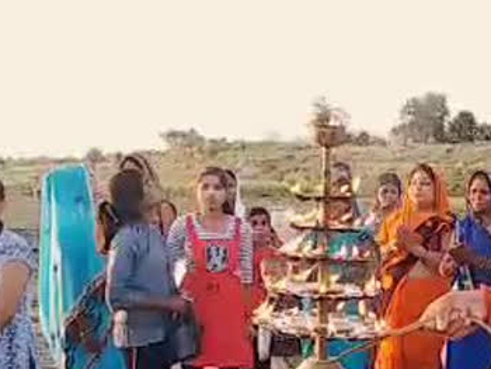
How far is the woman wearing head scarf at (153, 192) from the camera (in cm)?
587.5
